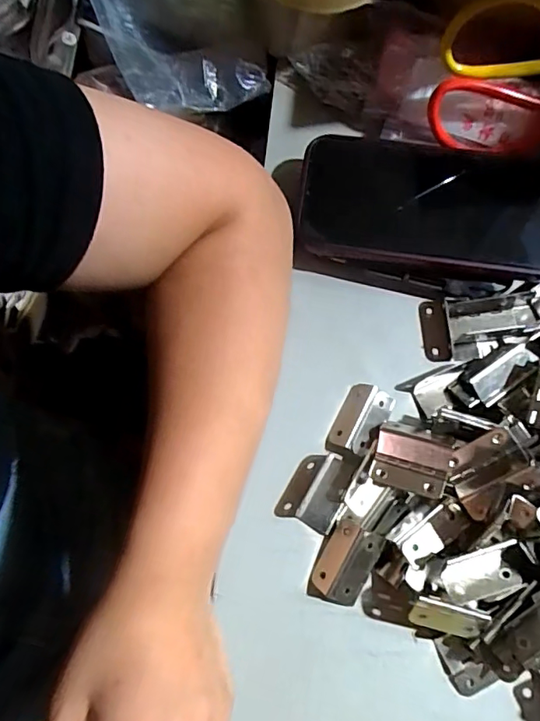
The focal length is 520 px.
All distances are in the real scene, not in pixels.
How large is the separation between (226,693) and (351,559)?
90 millimetres

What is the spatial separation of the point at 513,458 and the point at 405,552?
0.077 meters

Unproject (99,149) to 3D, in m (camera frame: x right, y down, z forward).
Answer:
(-0.072, -0.089, 0.220)

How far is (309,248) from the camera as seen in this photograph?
32.0 centimetres

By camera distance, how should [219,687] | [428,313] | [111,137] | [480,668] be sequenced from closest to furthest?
1. [111,137]
2. [219,687]
3. [480,668]
4. [428,313]

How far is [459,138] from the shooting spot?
0.337m

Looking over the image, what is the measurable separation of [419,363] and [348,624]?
157 millimetres

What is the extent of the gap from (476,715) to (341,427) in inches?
6.47

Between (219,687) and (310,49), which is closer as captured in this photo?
(219,687)

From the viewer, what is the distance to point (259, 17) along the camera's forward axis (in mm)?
346

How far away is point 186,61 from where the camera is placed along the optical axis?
36.9 cm

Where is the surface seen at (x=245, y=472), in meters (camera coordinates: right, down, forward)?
(-0.013, 0.058, 0.272)

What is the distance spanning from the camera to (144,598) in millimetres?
241

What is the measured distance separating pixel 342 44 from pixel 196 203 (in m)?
0.182

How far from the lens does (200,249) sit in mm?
262

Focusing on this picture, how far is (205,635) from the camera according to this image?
25.4cm

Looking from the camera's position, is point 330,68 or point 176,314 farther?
point 330,68

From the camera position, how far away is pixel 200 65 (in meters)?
0.366

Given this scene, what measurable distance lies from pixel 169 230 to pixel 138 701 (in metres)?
0.209

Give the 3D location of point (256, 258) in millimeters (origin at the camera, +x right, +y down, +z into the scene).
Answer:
(-7, -52, 268)

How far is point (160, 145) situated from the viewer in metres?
0.243

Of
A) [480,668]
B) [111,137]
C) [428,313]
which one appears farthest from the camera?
[428,313]
